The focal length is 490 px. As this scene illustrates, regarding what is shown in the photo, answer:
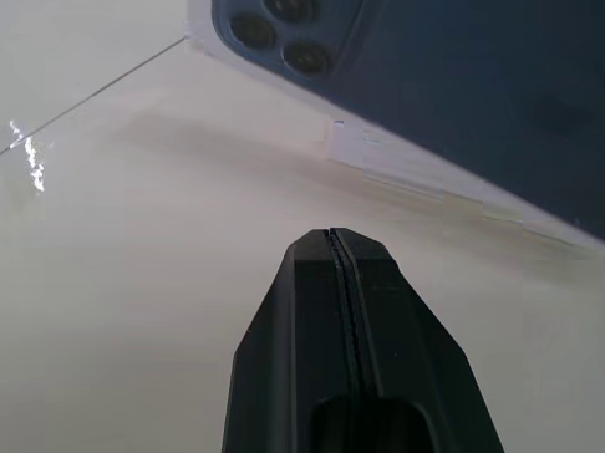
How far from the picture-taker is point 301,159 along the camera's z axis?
0.765ft

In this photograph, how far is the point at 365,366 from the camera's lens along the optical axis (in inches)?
2.43

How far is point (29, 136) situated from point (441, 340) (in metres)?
0.25

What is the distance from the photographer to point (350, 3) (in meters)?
0.10

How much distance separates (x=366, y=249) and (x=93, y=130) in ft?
0.70

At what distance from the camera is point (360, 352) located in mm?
63

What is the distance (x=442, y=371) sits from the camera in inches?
2.50

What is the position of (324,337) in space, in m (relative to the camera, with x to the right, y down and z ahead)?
(0.003, 0.014, 0.065)

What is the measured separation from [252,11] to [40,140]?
18.4 cm

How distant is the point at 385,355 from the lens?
6.3cm

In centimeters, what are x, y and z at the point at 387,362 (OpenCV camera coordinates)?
(1.1, 1.7, 6.2)

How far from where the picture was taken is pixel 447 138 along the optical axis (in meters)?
0.11

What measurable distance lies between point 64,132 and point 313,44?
189mm

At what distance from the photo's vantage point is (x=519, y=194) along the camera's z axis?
121 mm

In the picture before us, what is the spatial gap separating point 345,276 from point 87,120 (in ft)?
0.75

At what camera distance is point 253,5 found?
0.11m

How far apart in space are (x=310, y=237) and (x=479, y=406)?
4.1 cm

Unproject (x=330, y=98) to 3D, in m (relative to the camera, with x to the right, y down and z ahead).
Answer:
(0.007, -0.032, 0.122)
